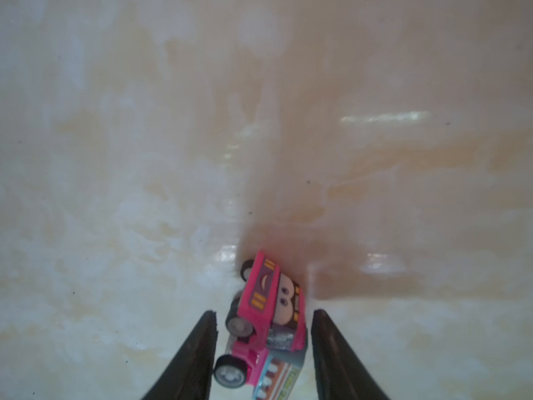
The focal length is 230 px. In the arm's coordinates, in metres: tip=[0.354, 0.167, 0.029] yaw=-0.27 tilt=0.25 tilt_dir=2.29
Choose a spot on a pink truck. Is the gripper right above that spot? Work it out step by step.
Pink truck: at (261, 361)
Spot straight below the gripper: (260, 322)
Gap right in the picture ≈ 0.003 m
Gap up in the picture ≈ -0.006 m
Picture right, in the arm's axes = (cos(yaw), sin(yaw)) = (cos(-0.27), sin(-0.27)) = (0.964, -0.267)
Picture up, in the arm's axes = (-sin(yaw), cos(yaw)) = (0.267, 0.964)
Move = gap right · picture right + gap up · picture up = 0.003 · (0.964, -0.267) + (-0.006) · (0.267, 0.964) = (0.001, -0.007) m
Goal = tip + move = (0.354, 0.167) + (0.001, -0.007) = (0.355, 0.160) m
Distance to move = √(0.001² + (-0.007)²) = 0.007 m
Lined up (within 0.02 m)? 0.007 < 0.02, so yes
